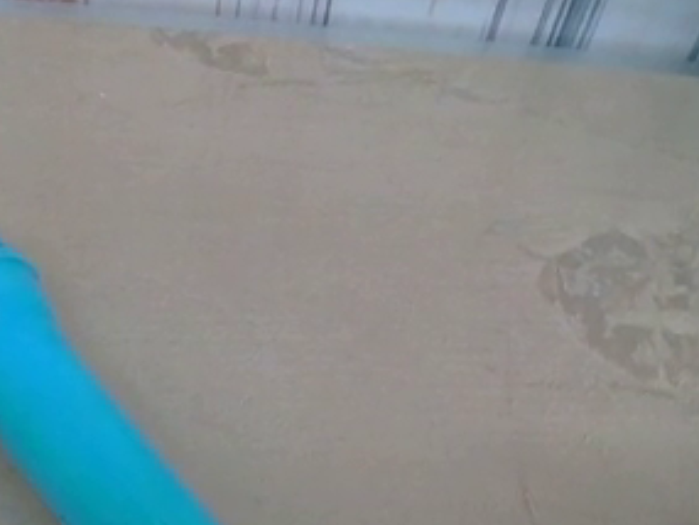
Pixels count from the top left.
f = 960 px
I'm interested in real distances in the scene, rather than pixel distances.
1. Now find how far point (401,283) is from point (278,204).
Approximately 5.9 centimetres.
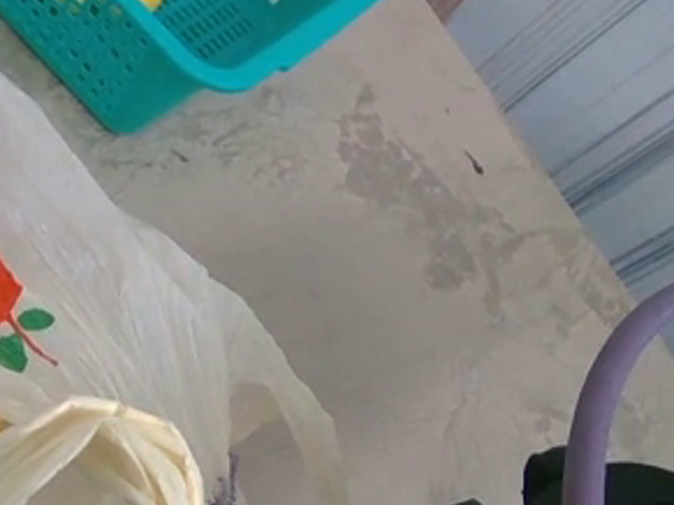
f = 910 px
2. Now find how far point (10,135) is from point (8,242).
Approximately 4.3 centimetres.
